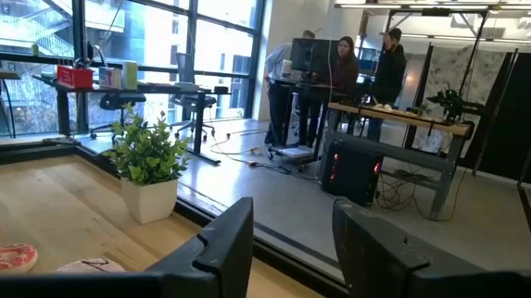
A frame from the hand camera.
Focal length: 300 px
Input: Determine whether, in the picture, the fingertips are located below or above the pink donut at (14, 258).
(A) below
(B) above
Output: (B)
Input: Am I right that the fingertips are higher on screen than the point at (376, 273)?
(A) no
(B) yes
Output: (B)
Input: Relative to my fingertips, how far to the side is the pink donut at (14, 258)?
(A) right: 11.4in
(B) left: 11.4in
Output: (B)
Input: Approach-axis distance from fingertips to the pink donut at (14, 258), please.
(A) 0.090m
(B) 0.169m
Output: (B)
